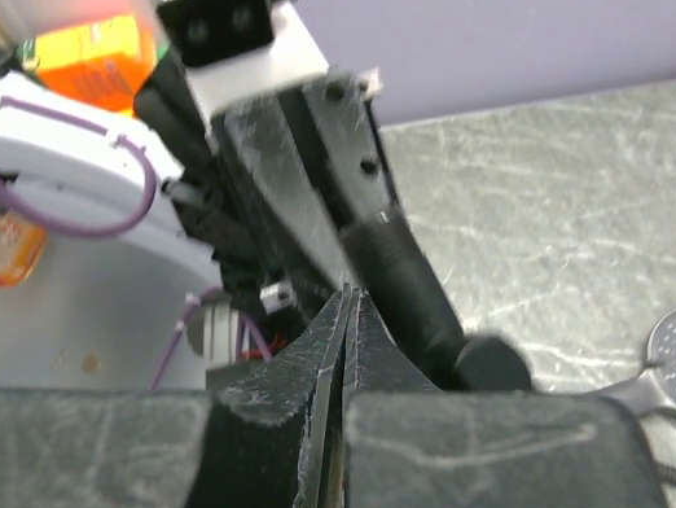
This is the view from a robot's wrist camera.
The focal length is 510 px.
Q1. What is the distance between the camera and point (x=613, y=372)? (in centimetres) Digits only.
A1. 47.3

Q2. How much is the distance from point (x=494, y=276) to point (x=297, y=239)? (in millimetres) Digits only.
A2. 396

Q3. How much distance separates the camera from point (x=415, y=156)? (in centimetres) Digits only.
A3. 65.7

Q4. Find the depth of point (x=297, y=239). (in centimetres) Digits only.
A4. 19.7

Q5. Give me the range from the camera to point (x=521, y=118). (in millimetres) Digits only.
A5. 668

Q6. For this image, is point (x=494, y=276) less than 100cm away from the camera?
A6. yes

